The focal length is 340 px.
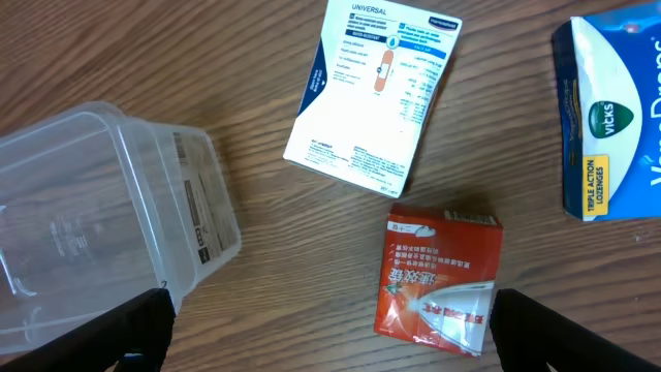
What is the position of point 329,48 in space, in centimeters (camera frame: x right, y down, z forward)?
(0.2, -8.5, 20.8)

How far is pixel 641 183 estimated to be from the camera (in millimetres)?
179

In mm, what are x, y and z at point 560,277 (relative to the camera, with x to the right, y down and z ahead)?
(156, 62, 223)

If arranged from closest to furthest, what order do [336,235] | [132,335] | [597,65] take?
[132,335] < [597,65] < [336,235]

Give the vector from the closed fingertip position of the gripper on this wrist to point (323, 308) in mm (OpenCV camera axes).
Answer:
(-3, 66, 179)

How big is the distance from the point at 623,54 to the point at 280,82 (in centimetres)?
20.9

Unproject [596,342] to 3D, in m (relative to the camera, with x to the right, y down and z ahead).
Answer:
(0.050, 0.030, 0.062)

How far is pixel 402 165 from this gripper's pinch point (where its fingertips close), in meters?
0.125

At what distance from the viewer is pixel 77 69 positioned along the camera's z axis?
31.0 centimetres

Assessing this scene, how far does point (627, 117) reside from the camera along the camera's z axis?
0.576 ft

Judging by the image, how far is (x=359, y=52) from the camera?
0.203m

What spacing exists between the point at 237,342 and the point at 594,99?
31.9 centimetres

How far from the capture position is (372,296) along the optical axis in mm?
261

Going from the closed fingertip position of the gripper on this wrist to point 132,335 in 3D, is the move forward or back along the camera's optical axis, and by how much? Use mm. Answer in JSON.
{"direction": "back", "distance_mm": 17}

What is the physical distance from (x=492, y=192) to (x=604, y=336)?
0.392 ft

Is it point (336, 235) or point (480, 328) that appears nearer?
point (480, 328)

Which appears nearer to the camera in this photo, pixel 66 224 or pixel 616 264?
pixel 616 264

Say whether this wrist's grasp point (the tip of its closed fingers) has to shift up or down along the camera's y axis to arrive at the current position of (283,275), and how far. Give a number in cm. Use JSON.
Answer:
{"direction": "down", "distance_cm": 4.1}

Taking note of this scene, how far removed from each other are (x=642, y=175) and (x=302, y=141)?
0.191m

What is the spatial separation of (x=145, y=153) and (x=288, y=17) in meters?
0.143

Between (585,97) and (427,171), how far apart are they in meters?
0.097

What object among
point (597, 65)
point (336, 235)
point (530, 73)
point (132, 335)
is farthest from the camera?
point (336, 235)

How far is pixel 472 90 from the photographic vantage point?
22.2 centimetres

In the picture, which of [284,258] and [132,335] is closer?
[132,335]

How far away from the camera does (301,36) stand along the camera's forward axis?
0.817 ft

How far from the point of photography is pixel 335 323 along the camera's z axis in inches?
10.73

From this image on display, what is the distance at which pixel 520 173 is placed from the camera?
0.725 ft
